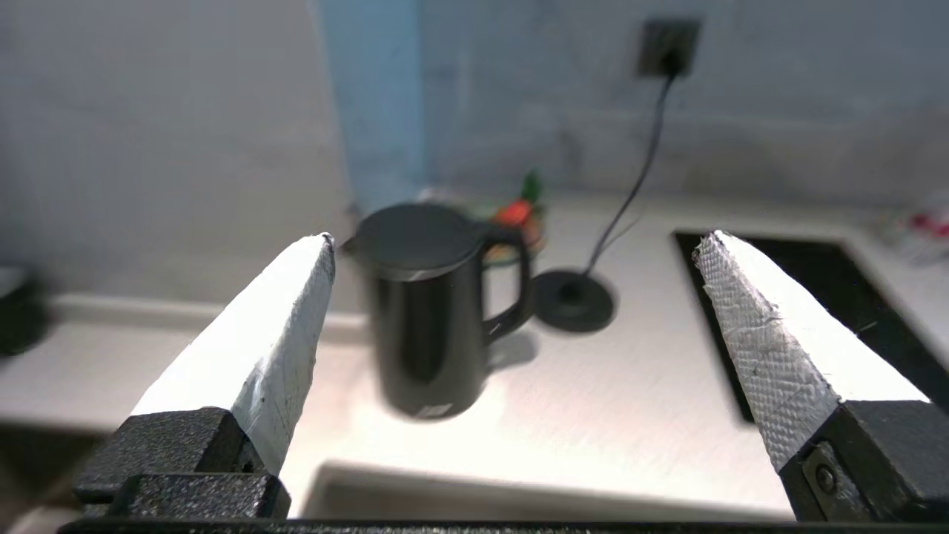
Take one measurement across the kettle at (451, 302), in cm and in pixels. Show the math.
True size ~ 24.2 cm
Edge pixels: (424, 202), (478, 396)
Size in the image = sqrt((478 - 424)**2 + (396 - 202)**2) = 201 px
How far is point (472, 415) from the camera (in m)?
0.58
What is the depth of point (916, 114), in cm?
80.7
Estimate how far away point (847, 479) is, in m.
0.07
